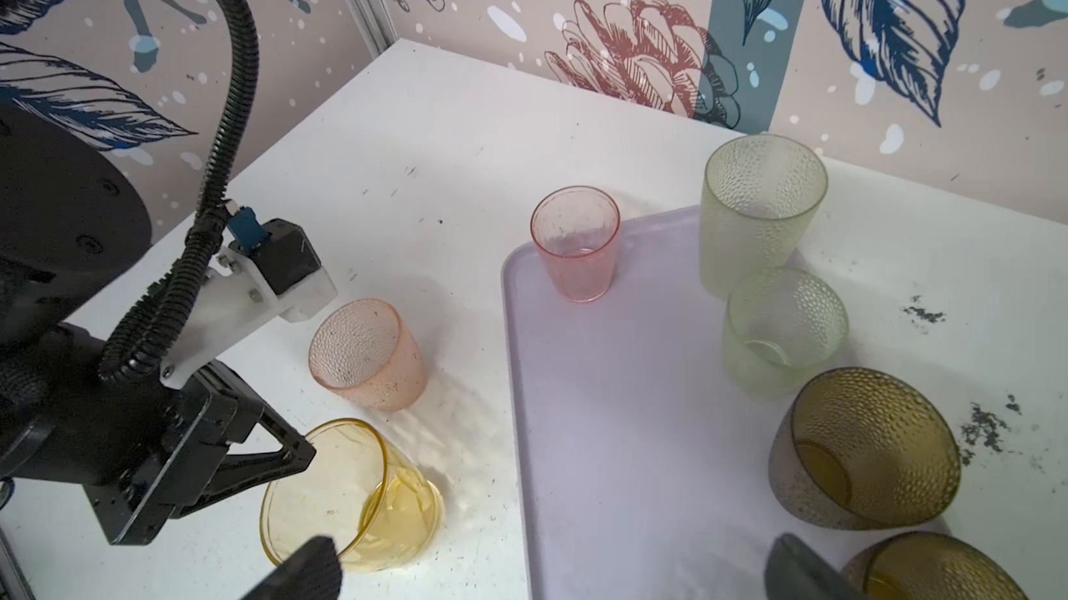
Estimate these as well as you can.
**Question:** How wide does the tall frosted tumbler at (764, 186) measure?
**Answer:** Best guess: 7.2cm.

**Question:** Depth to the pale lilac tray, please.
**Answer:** About 31.0cm.

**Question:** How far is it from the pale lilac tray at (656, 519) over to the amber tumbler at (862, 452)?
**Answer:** 14.1cm

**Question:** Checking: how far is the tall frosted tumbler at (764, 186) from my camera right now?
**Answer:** 34.3cm.

